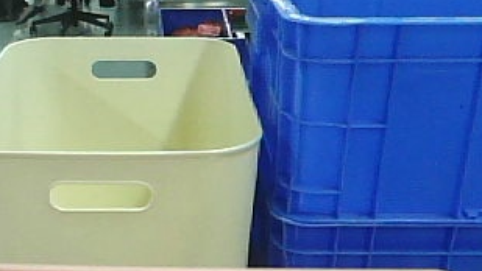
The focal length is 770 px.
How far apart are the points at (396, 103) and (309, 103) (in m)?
0.065
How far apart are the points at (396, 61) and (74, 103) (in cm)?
45.0
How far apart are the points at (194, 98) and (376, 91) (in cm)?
36.3
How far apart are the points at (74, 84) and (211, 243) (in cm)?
38.1
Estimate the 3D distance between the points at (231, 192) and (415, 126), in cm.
14.9
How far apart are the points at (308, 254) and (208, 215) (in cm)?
9.8
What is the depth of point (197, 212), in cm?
58.6
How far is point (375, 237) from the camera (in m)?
0.622
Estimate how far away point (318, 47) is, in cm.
55.6
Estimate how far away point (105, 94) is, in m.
0.906
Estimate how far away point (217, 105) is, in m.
0.893
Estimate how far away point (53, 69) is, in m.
0.890
